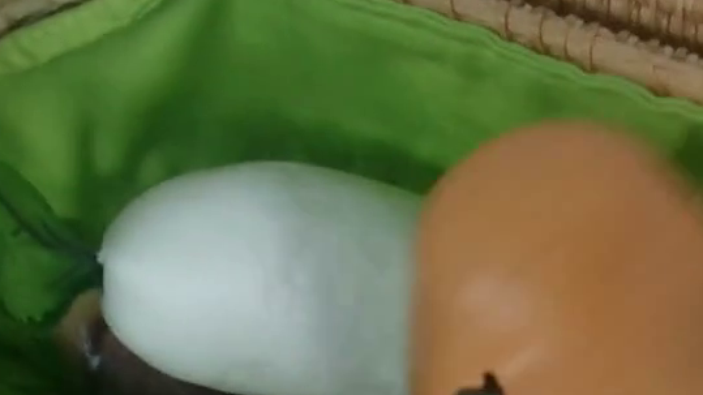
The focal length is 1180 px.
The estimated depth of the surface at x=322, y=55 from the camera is 0.29 m.
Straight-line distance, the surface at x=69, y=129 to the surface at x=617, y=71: 0.14 m.
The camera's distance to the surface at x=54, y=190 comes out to 0.31 m.
